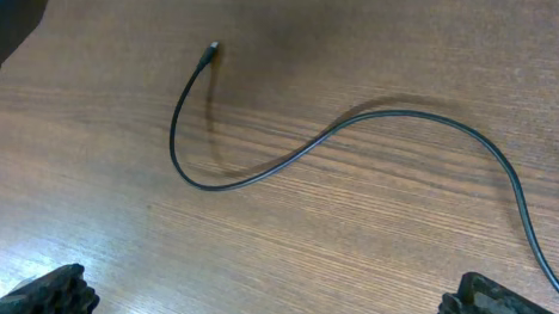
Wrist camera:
1. Roughly how far is pixel (x=343, y=79) from pixel (x=405, y=258) in the actual scene in m? Answer in JSON.
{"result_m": 0.149}
2. What's the distance between pixel (x=337, y=158) and pixel (x=491, y=275) in m? Answer in JSON.
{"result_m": 0.135}
3. depth of pixel (x=405, y=258)
(in m) Answer in JSON.
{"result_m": 0.287}
4. Range to pixel (x=331, y=157) in m? Answer in JSON.
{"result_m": 0.318}
5. In this picture, how far from the camera is pixel (x=364, y=130) in m? Answer in JSON.
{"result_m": 0.311}
6. Tell me how far into the scene pixel (x=343, y=79) sits, measured from the camera. (in m) Answer in JSON.
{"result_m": 0.324}
